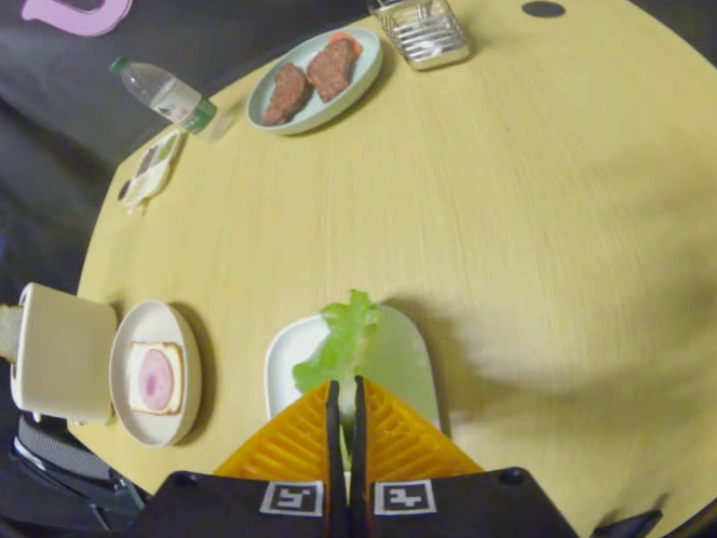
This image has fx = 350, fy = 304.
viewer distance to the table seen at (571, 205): 23 centimetres
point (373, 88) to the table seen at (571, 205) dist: 29 centimetres
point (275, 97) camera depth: 43 centimetres
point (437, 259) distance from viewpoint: 26 centimetres
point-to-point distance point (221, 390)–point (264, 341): 8 centimetres
